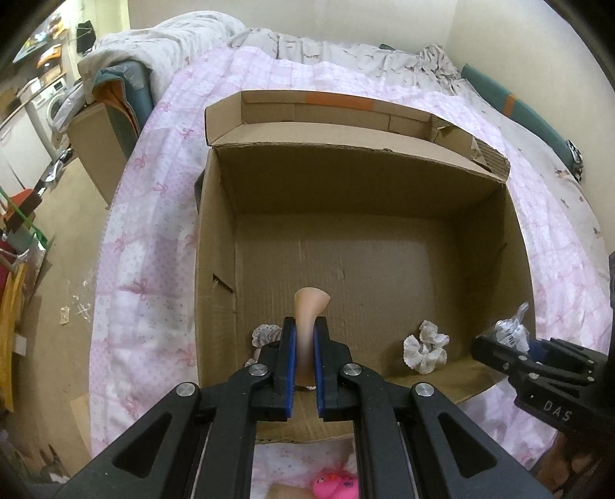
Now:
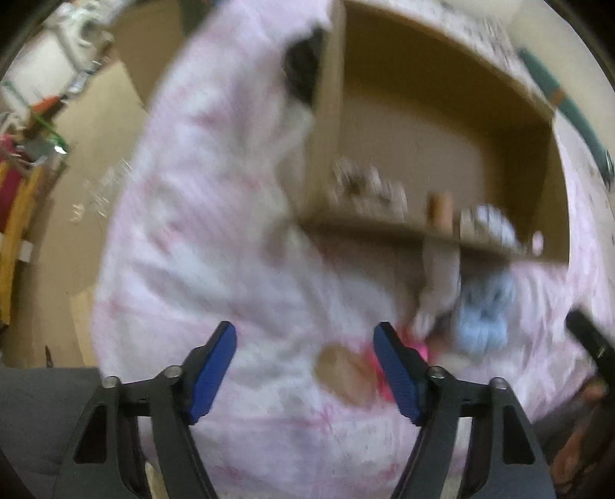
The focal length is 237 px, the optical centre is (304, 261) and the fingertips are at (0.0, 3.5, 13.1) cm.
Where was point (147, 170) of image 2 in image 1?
[104, 328]
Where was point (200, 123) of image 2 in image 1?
[134, 292]
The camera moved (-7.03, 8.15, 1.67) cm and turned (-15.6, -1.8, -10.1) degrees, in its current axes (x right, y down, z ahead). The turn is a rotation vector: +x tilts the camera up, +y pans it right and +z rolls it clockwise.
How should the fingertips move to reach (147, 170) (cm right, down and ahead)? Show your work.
Same point in image 1: (104, 328)
Lens distortion: too large to triangulate
Depth by eye ≈ 20.0 cm
Right of the camera ≈ -16.9 cm
Down from the camera ≈ -9.8 cm
From the fingertips = (right, down, depth) - fingertips = (-16.9, -9.8, 20.0) - (0.0, 3.5, 13.1) = (-16.9, -13.3, 6.9) cm
Between the fingers? no
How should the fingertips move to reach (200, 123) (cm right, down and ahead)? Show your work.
Same point in image 1: (134, 292)
Lens distortion: too large to triangulate
Depth by eye ≈ 18.9 cm
Right of the camera ≈ -10.3 cm
Down from the camera ≈ -13.7 cm
From the fingertips = (right, down, depth) - fingertips = (-10.3, -13.7, 18.9) - (0.0, 3.5, 13.1) = (-10.3, -17.2, 5.8) cm
Between the fingers? no
